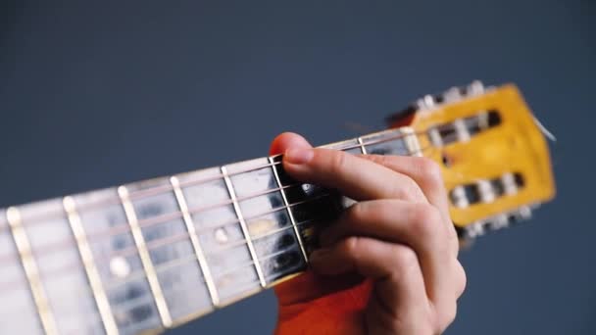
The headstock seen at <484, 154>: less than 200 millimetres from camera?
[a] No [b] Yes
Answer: [a]
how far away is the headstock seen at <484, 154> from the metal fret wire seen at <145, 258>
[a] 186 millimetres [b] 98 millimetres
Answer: [a]
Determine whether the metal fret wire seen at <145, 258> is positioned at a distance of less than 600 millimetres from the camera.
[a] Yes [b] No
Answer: [a]
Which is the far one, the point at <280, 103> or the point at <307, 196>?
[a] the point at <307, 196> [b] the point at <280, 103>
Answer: [b]
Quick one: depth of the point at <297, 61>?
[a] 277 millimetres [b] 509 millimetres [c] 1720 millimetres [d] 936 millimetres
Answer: [b]
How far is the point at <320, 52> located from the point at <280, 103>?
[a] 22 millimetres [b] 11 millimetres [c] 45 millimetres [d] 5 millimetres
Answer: [c]
